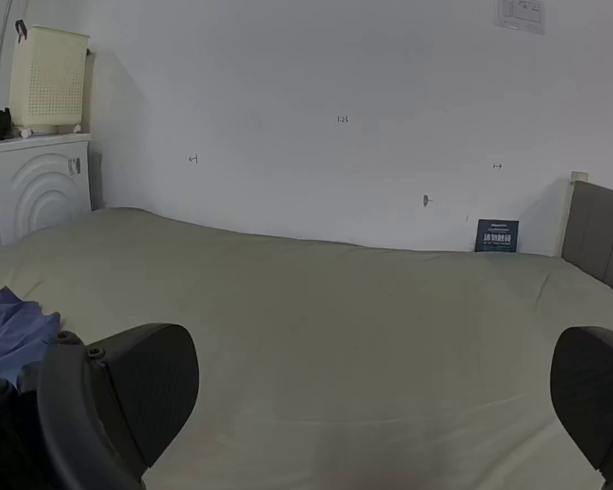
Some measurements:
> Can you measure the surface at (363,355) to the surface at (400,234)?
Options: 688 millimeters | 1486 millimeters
688 millimeters
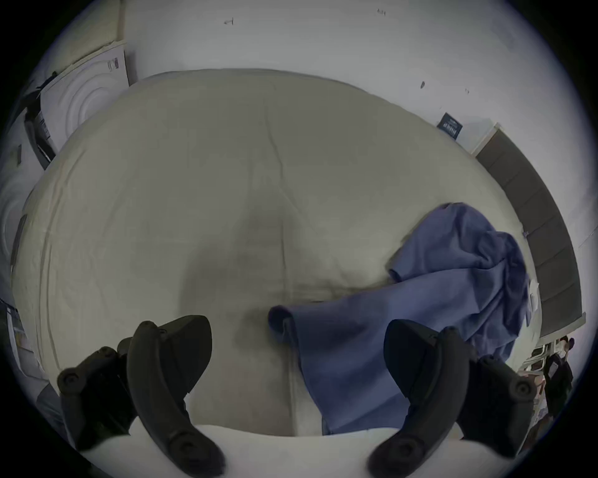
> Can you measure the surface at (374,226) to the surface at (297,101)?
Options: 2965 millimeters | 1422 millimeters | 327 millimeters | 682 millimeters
327 millimeters
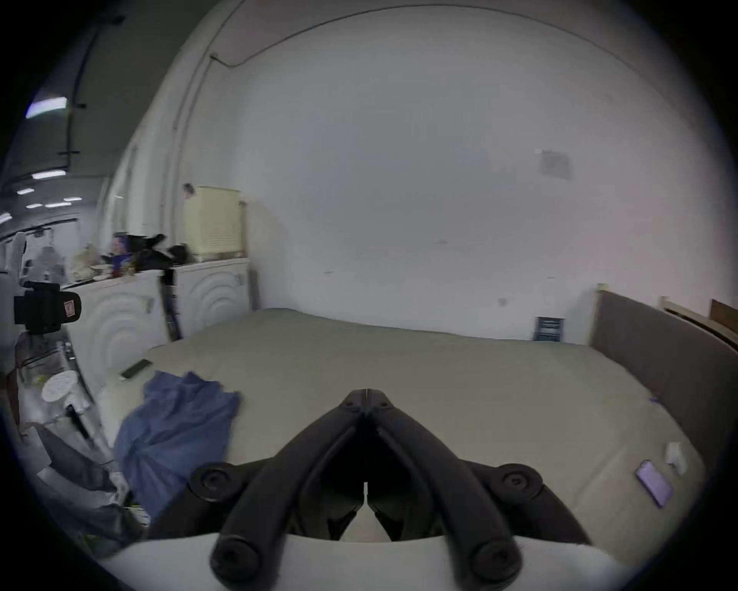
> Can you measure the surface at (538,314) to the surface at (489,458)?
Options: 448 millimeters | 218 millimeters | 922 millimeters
922 millimeters
